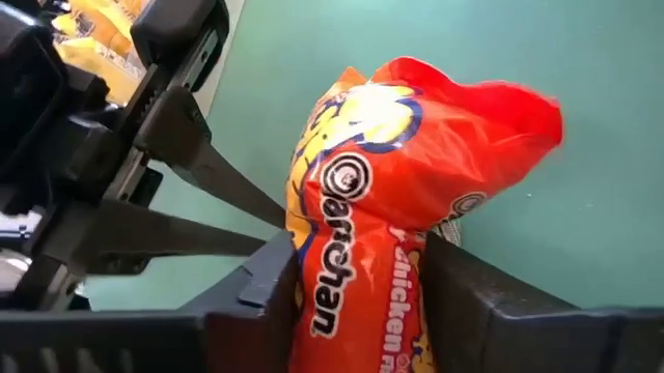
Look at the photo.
The z-distance from the camera to the point at x=72, y=270 is 12.2 centimeters.
The point at x=531, y=50 appears at a camera distance of 11.6 centimeters.
When the point at x=483, y=354 and the point at x=543, y=166 are compared by distance to the camera, the closer is the point at x=483, y=354.
Measured from the camera, the point at x=609, y=31 sits behind the point at x=380, y=233 by 2.1 centimeters.
The range from the camera to the point at x=331, y=254 is 8.0 centimeters.
From the point at x=331, y=254 to the point at x=483, y=354 it is 3.7 centimeters.
